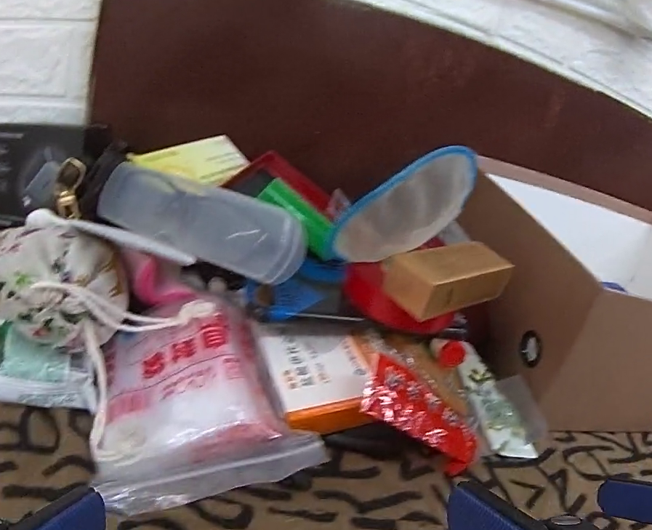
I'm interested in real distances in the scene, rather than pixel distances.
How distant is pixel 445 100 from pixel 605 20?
0.773 feet

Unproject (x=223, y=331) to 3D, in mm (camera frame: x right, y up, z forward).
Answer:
(-53, -34, 279)

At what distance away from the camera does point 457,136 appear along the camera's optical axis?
1.742ft

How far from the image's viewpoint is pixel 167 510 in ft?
0.714

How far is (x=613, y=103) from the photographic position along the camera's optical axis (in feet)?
1.783

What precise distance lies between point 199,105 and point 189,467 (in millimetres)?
344

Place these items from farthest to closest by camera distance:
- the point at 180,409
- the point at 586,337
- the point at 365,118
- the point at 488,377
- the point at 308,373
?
the point at 365,118 → the point at 488,377 → the point at 586,337 → the point at 308,373 → the point at 180,409

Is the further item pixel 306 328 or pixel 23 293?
pixel 306 328

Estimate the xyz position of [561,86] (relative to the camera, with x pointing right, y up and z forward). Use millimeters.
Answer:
(252, 199, 526)

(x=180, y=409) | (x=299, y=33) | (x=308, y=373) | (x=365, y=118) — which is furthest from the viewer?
(x=365, y=118)

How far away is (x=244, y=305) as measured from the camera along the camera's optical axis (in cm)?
30.4

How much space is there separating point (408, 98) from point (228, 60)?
0.563 feet

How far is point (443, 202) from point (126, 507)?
0.220 metres

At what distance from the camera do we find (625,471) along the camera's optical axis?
1.077 ft

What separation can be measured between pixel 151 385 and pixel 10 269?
0.325ft

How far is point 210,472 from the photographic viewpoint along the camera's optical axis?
0.226 m

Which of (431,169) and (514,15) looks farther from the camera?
(514,15)

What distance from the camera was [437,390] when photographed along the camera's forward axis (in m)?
0.299

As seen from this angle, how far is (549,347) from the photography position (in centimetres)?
34.5

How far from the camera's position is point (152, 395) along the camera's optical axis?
0.251 metres

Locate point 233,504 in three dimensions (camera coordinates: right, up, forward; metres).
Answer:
(-0.041, -0.108, 0.227)

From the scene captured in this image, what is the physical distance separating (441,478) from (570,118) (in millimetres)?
437

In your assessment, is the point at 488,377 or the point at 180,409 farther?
the point at 488,377
